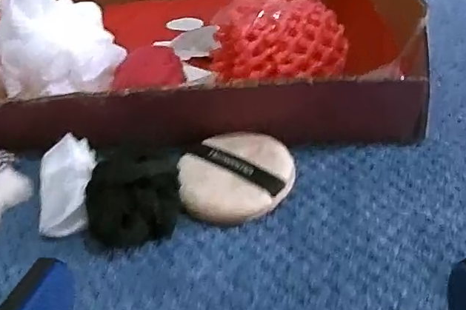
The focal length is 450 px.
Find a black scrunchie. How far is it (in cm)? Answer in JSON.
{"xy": [132, 200], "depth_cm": 17.2}
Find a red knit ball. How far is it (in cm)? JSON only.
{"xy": [147, 70], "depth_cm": 24.6}
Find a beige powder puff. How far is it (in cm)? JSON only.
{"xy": [238, 185], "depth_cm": 19.3}
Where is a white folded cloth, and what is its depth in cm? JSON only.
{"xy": [66, 185], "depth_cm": 19.2}
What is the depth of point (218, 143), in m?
0.215
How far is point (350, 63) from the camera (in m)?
0.290
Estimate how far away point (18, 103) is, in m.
0.209
